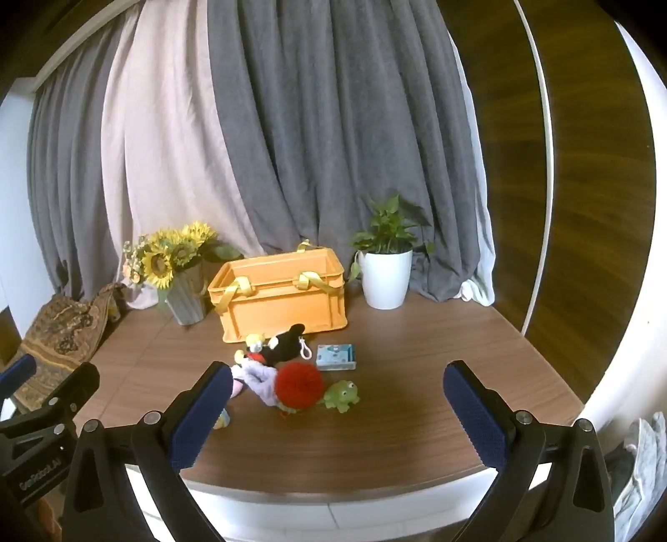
In the actual world, the spot at <360, 411> is how far from the spot at <269, 475>?
6.9 inches or so.
distance camera the spot at <269, 475>
Its depth is about 10.8 inches.
Need depth of the spot at <343, 194> from the camera.
It's 25.5 inches away.
From where this photo was taken, how far away is the spot at <138, 289>?
Estimated at 29.8 inches.
Compute the depth of the spot at <387, 293> in camera coordinates.
About 25.0 inches from the camera.
Can you see whether the spot at <360, 411> or the spot at <420, 88> is farther from the camera?
Probably the spot at <420, 88>.
